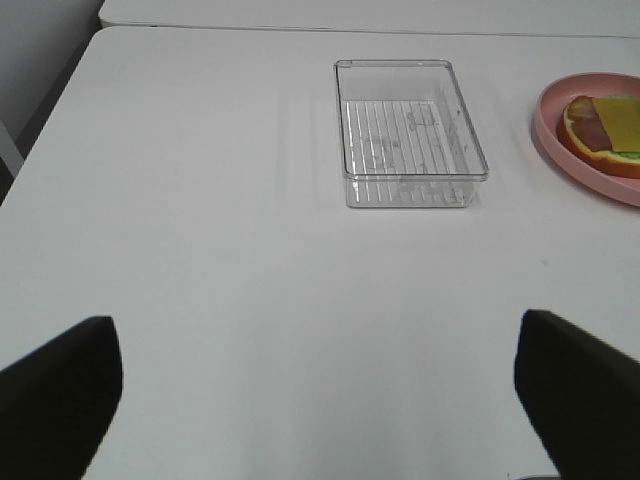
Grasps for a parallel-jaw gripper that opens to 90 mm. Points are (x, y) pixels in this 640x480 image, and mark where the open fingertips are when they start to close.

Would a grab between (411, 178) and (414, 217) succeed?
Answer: Yes

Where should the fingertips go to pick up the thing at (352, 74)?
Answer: [[315, 152], [364, 148]]

